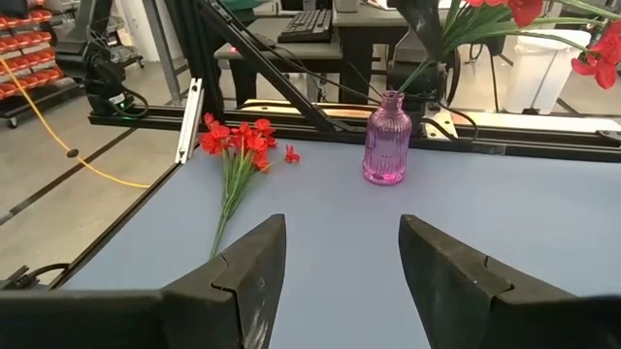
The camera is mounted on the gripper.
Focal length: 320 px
<question>The purple vase at column 385, row 141 — depth?</question>
<answer>0.43 m</answer>
<question>camera to the surface at column 358, row 124 longer than camera to the surface at column 334, row 22?</question>
<answer>No</answer>
<question>I'd like the distance from the camera to the surface at column 165, row 51.</question>
<answer>2.39 m</answer>
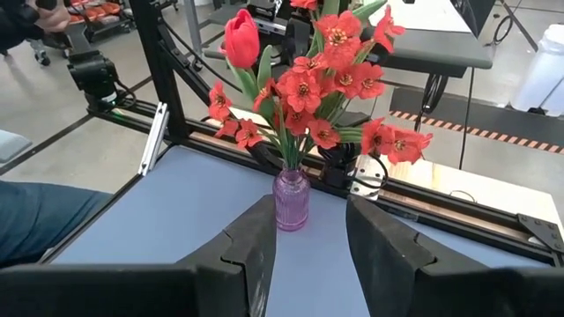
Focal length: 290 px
<question>The pink vase at column 293, row 200 — depth?</question>
<answer>0.44 m</answer>
<question>camera to the surface at column 375, row 104 longer than camera to the surface at column 84, row 182?</question>
<answer>Yes</answer>
<question>I'd like the distance from the camera to the surface at column 255, row 127.</question>
<answer>0.29 m</answer>
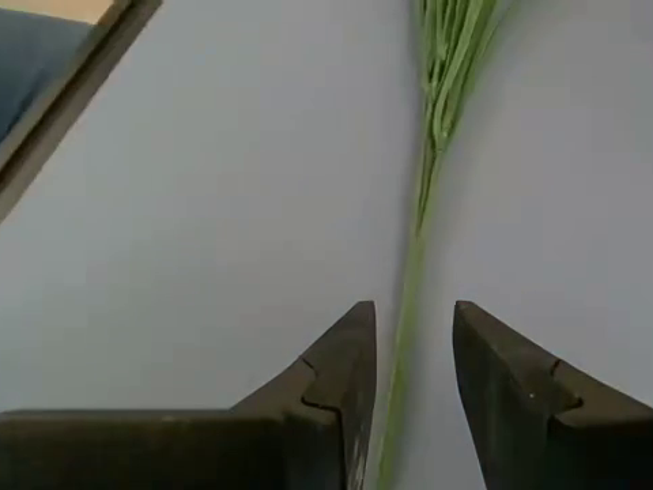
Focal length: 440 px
<question>The stem at column 412, row 259 — depth?</question>
<answer>0.14 m</answer>
<question>camera to the surface at column 114, row 79 longer than camera to the surface at column 301, row 335?</question>
<answer>Yes</answer>
<question>I'd like the distance from the camera to the surface at column 93, row 384.</question>
<answer>0.13 m</answer>
